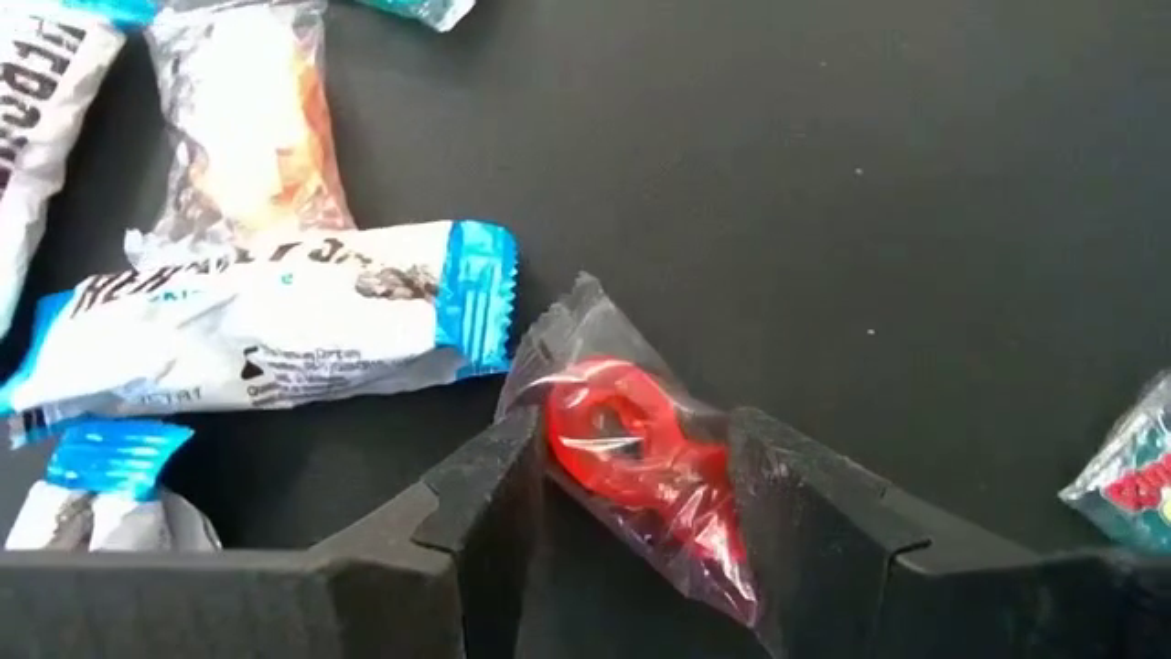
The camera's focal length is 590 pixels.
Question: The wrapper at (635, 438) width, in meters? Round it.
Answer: The true width of the wrapper at (635, 438) is 0.03m.

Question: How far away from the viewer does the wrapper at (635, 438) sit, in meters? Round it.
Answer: In camera coordinates, the wrapper at (635, 438) has a depth of 0.10m.

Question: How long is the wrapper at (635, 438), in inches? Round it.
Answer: Along its longest axis, the wrapper at (635, 438) measures 2in.

